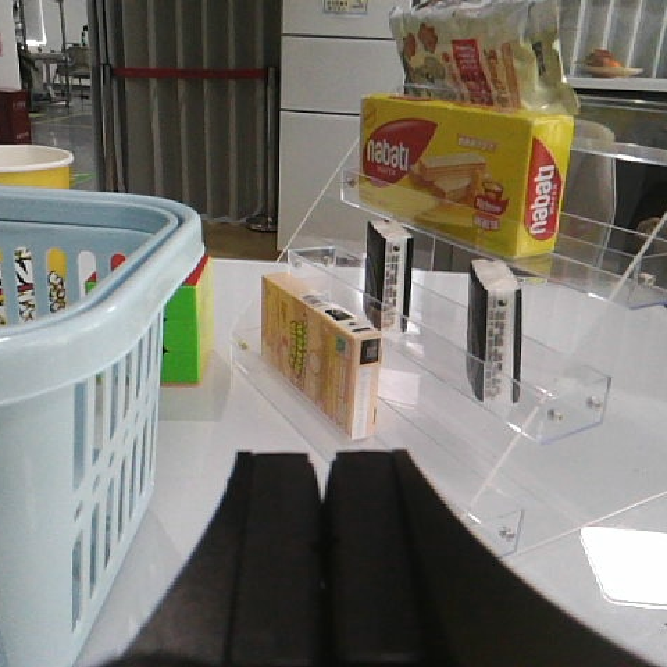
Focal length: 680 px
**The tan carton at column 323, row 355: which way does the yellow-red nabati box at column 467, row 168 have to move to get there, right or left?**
Left

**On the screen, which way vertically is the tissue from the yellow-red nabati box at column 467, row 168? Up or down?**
Down

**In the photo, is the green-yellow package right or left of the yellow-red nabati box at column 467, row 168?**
Left

